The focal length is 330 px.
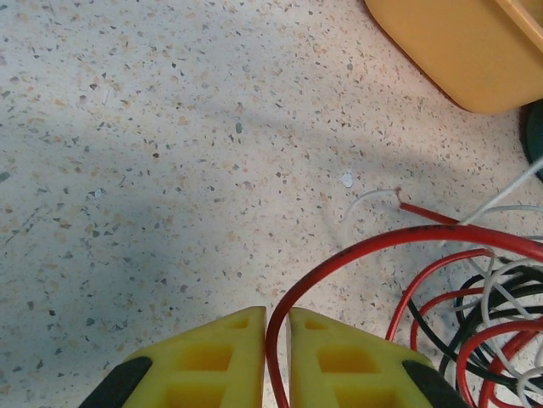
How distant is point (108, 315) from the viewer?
0.400 ft

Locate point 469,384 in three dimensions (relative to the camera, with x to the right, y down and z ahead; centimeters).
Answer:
(10.8, 9.8, 17.8)

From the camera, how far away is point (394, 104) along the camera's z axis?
0.666ft

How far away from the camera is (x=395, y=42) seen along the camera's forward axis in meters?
0.209

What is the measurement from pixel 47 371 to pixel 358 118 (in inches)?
7.17

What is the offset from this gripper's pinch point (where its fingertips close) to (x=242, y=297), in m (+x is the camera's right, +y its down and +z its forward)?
(-0.014, 0.006, 0.049)

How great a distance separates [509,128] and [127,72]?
260 millimetres

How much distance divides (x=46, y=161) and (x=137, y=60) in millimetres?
59

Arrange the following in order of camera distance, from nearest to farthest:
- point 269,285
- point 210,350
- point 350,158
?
point 210,350 < point 269,285 < point 350,158

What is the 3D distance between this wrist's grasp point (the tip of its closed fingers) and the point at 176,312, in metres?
0.056

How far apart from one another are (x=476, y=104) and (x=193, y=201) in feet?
0.620

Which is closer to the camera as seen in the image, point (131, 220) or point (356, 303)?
point (131, 220)

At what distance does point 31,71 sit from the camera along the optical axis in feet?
0.426

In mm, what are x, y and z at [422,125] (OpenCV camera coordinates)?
(95, -49, 208)

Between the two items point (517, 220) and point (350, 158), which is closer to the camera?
point (350, 158)

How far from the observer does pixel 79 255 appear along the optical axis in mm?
123

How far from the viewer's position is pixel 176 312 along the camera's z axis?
0.431 ft

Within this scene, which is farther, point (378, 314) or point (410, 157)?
point (410, 157)

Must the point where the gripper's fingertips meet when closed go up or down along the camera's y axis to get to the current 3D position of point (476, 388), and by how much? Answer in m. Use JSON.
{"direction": "down", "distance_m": 0.067}

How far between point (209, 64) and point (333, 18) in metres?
0.089

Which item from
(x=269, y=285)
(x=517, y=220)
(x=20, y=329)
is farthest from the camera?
(x=517, y=220)

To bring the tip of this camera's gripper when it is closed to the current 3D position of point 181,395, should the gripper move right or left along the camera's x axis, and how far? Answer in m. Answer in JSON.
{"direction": "left", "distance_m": 0.017}

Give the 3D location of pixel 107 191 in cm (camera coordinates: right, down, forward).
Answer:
(-6.5, -0.5, 13.1)

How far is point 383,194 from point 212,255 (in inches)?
4.00

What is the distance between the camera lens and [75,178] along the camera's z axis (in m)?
0.128

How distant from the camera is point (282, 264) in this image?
0.153m

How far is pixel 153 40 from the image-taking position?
0.152m
